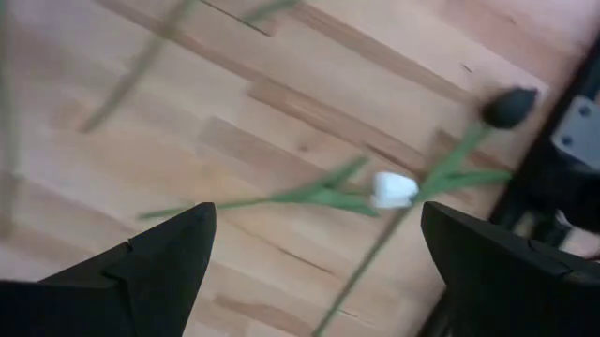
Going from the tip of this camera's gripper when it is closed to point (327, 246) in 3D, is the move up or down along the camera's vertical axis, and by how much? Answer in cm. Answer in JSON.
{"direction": "down", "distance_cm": 6.7}

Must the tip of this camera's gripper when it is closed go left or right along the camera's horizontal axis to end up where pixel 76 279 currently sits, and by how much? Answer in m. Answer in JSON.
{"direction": "left", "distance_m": 0.054}

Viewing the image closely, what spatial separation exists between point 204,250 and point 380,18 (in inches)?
10.63

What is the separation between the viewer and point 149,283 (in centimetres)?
6.7

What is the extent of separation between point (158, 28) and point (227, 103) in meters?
0.089

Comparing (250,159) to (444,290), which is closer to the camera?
(250,159)

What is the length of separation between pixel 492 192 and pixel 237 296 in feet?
0.954

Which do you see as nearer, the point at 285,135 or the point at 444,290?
the point at 285,135

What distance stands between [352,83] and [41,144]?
30.0 cm

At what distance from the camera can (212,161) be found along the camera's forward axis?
297mm

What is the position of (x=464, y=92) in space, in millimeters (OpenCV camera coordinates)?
(165, -73, 301)

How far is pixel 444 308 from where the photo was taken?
333 mm

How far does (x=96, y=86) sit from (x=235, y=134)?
0.441 ft

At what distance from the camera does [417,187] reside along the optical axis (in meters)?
0.315

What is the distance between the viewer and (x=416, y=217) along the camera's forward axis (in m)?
0.320

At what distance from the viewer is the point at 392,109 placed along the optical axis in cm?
29.8

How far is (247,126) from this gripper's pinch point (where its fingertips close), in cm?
20.1

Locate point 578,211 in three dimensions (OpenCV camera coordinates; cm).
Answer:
(23.5, 3.9, 25.3)

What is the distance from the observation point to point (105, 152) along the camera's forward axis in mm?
290

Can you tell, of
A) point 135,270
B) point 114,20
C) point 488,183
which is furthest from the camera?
point 488,183

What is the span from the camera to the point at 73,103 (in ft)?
0.921

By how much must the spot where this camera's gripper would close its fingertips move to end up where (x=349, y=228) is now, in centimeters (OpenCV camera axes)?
(4.3, 4.8, 21.0)

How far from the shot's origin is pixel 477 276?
3.13 inches

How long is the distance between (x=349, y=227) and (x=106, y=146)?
0.252 metres

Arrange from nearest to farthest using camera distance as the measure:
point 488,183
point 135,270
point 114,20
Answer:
point 135,270 < point 114,20 < point 488,183

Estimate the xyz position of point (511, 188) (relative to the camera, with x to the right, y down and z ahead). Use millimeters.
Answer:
(223, 24, 316)

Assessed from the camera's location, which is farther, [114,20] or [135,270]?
[114,20]
